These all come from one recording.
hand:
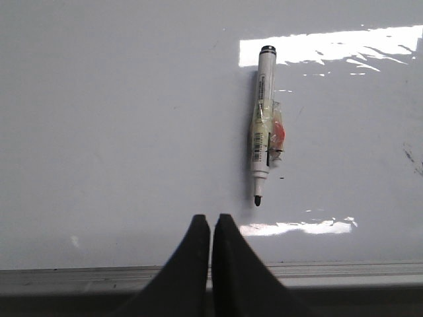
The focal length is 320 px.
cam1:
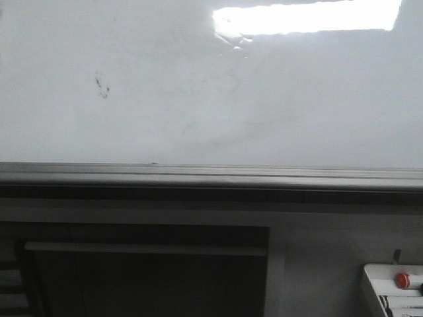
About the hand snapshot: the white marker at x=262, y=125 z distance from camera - 26 centimeters
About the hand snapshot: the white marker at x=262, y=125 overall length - 14 centimeters
